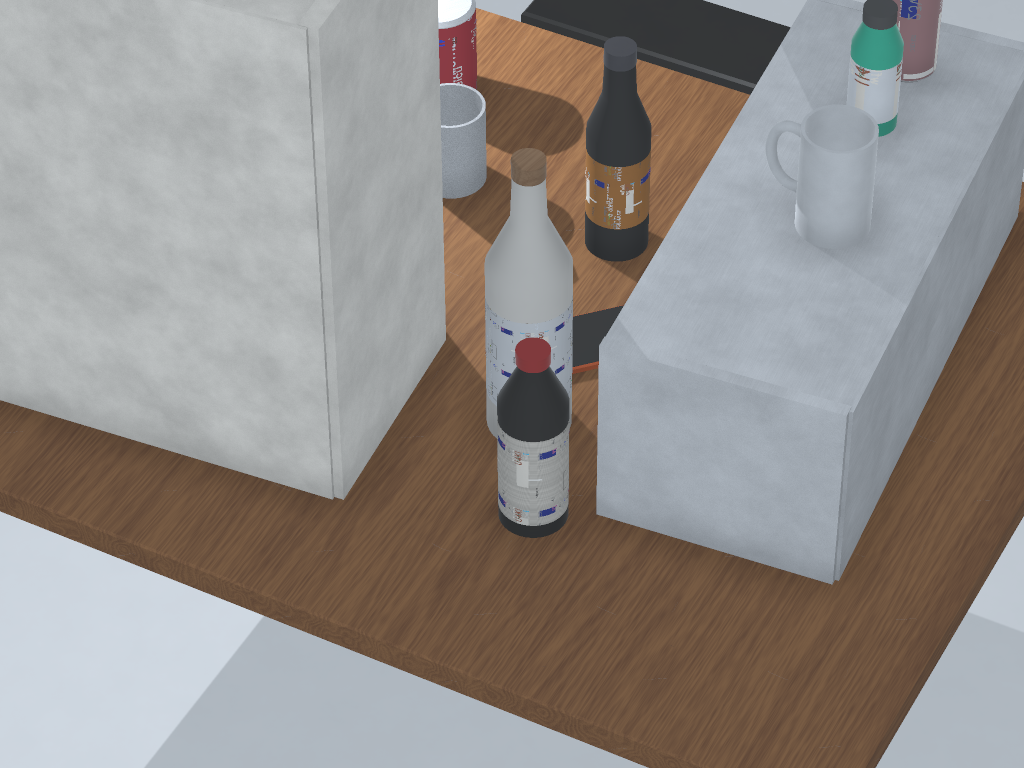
[request] Give me the width of the bottle at (533, 445), please. Answer in meters. Return JSON.
[reply] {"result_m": 0.06}
[request] Tell me the distance from the viewpoint to the bottle at (533, 445). Answer in meters. Return JSON.
[reply] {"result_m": 2.93}
